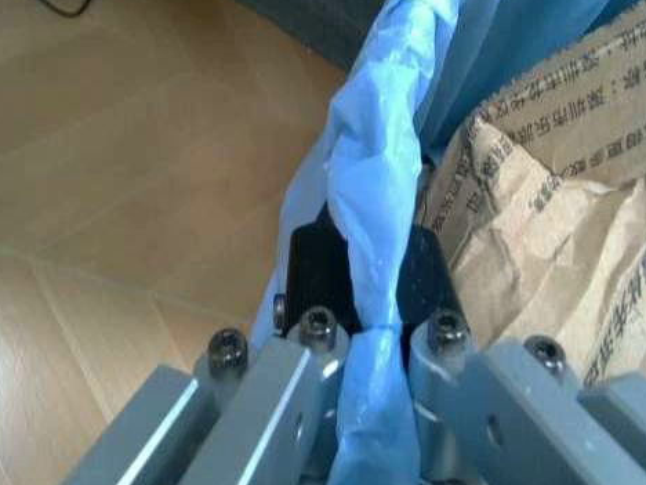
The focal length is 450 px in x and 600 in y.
Let me know whether point (6, 214) is farther from the camera than 0.4m.
[A] Yes
[B] No
[A]
Depth of point (142, 253) from the viewer?
[A] 0.832m
[B] 2.059m
[C] 3.238m
[D] 1.309m
[A]
Figure out whether point (229, 241) or point (279, 28) is nearer the camera.
[A] point (229, 241)
[B] point (279, 28)
[A]
Depth to point (243, 25), please.
[A] 1.951m
[B] 1.074m
[B]
If you measured straight from point (142, 253) to point (279, 28) with a ruler, what would you get?
[A] 0.564m
[B] 0.957m
[A]
camera to point (58, 365) distance pls
[A] 1.430m
[B] 0.730m
[C] 1.021m
[B]
I'd like the distance from the camera to point (93, 39).
[A] 0.880m
[B] 0.385m
[C] 0.254m
[D] 0.582m
[A]
